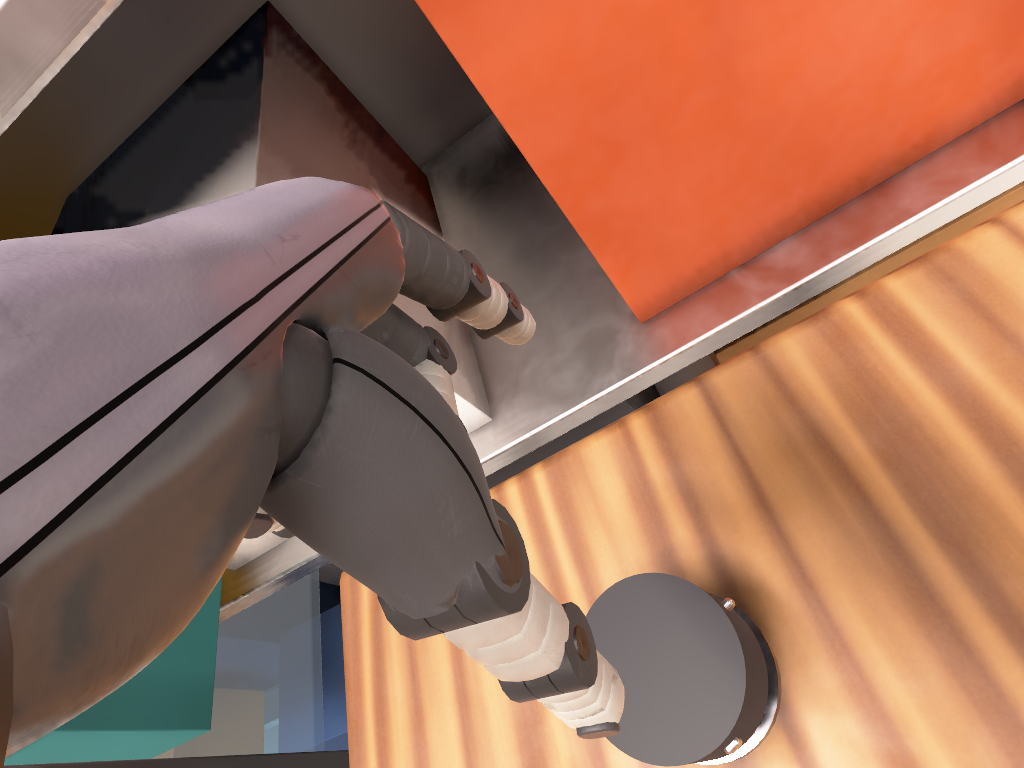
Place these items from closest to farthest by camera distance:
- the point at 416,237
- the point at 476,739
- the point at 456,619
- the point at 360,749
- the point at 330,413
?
the point at 330,413
the point at 456,619
the point at 416,237
the point at 476,739
the point at 360,749

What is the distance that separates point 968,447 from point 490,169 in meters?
0.681

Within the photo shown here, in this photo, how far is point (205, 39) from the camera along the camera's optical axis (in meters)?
0.723

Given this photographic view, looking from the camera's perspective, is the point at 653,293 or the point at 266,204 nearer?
the point at 266,204

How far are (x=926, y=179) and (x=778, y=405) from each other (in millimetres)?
290

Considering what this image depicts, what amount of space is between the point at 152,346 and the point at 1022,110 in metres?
0.633

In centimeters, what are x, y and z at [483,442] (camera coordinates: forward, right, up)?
(60.2, -3.0, -6.1)

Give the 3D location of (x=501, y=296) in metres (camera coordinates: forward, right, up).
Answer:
(0.179, -0.003, 0.027)

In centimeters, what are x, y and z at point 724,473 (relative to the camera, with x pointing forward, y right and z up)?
(34.1, 12.5, -5.3)

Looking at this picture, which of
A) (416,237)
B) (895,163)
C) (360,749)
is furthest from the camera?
(895,163)

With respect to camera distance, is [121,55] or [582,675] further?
[121,55]

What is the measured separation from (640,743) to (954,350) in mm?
255

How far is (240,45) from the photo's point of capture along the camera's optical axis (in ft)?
2.141

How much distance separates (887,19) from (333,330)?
1.538 ft

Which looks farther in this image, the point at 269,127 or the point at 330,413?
the point at 269,127

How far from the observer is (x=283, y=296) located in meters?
0.076

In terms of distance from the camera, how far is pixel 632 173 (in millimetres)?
427

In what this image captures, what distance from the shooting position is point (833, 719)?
0.870 feet

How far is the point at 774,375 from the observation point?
1.150 ft

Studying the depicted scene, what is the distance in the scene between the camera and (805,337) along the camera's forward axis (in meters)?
0.351

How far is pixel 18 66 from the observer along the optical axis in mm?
251

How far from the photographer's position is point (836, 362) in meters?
0.335

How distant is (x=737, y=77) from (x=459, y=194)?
503 millimetres
